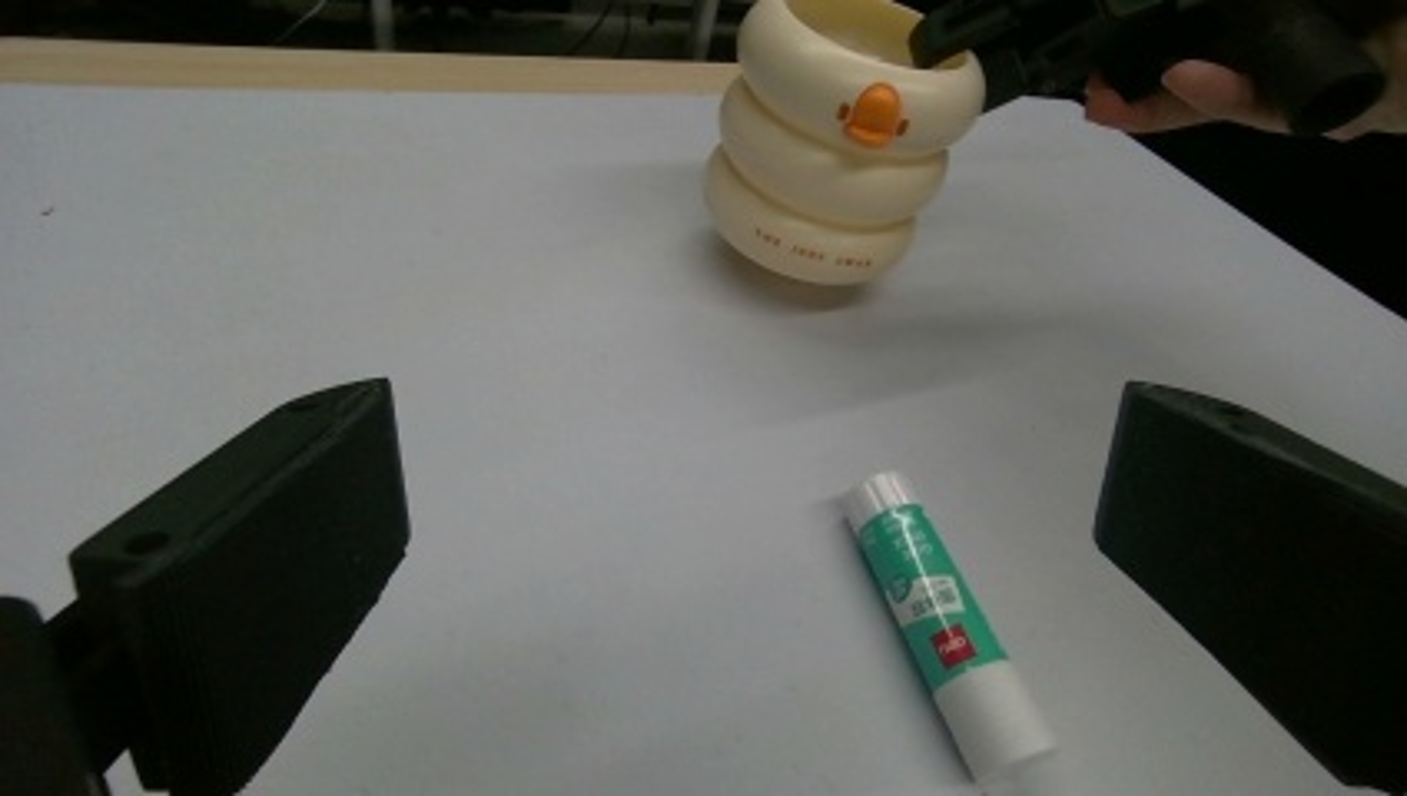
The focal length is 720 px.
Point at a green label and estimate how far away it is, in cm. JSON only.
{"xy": [930, 605], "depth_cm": 22.3}
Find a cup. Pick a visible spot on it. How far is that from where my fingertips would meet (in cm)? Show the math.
Where the fingertips would meet: at (768, 411), depth ≈ 11.2 cm
Cup: at (831, 157), depth ≈ 28.1 cm
Ahead = object depth - fingertip depth = 28.1 - 11.2 = 16.9 cm
Right of the fingertips ≈ 4.0 cm
Down from the fingertips ≈ -9.6 cm
Distance = √(ahead² + right² + down²) = √(16.9² + 4.0² + (-9.6)²) = 19.8 cm
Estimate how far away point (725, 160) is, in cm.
31.3
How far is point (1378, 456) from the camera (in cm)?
37.6
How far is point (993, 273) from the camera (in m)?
0.412
